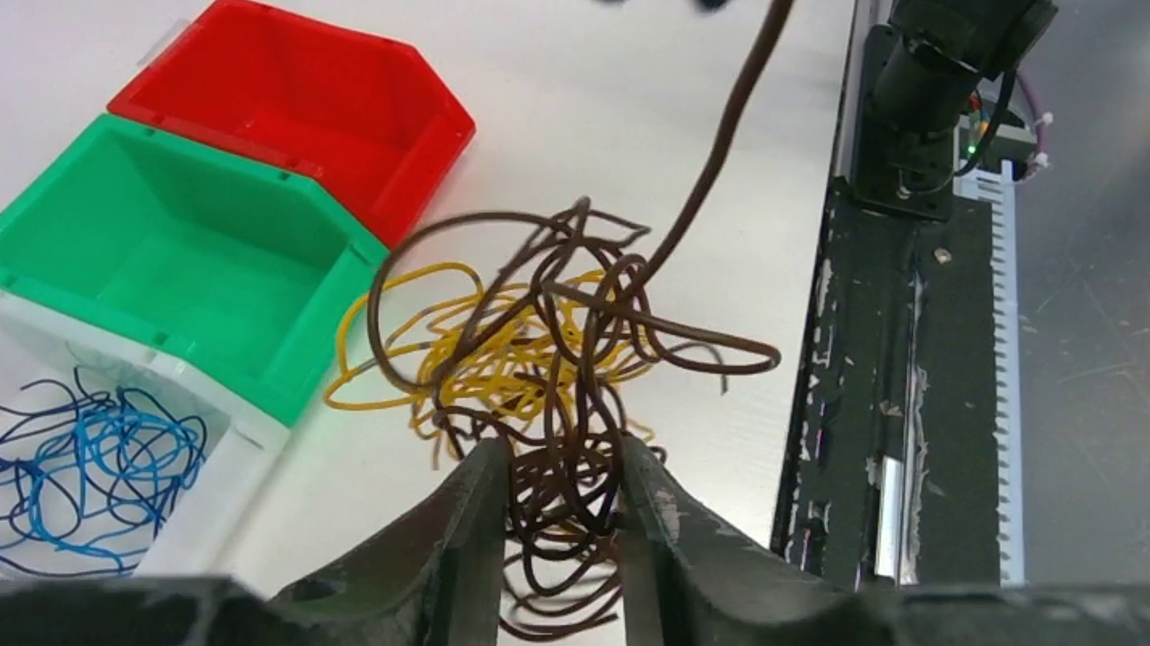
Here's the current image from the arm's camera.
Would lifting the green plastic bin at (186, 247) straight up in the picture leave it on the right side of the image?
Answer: no
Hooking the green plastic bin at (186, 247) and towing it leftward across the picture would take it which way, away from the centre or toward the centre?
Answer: away from the centre
